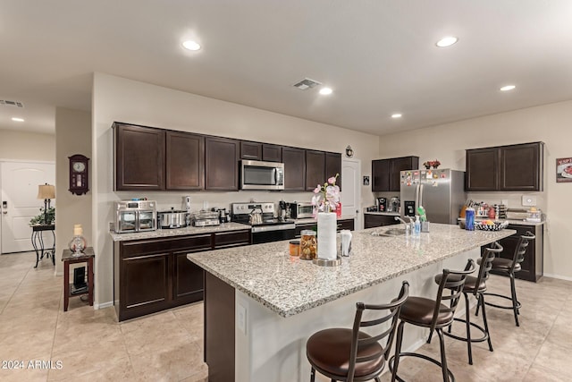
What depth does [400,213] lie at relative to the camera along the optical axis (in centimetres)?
584

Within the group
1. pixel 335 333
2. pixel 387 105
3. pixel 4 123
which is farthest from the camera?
pixel 4 123

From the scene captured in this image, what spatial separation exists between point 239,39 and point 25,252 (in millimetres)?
7200

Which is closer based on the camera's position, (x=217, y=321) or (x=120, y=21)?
(x=217, y=321)

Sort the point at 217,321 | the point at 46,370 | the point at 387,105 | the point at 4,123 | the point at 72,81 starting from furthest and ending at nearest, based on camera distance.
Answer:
1. the point at 4,123
2. the point at 387,105
3. the point at 72,81
4. the point at 46,370
5. the point at 217,321

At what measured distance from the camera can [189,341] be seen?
264cm

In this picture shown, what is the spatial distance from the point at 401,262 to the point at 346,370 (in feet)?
2.70

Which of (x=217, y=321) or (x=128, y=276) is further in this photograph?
(x=128, y=276)

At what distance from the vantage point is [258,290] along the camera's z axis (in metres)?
1.32

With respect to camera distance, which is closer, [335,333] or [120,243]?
[335,333]

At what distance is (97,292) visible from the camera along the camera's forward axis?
338 cm

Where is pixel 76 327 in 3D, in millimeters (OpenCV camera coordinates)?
(-2144, 1399, 2887)

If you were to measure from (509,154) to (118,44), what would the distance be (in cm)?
583

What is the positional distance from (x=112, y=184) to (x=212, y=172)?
123 cm

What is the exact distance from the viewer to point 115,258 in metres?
3.28

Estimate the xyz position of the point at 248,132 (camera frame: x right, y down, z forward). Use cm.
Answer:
(-64, -98, 475)

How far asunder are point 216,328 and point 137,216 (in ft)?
6.61

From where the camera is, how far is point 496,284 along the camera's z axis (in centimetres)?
425

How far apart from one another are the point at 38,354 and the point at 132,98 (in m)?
2.84

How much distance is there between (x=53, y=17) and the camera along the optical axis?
2311 millimetres

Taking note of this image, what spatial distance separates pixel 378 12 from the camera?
2244mm

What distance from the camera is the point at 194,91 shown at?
4.03m

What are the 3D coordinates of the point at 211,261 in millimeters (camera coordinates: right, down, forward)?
(-494, 467, 1867)
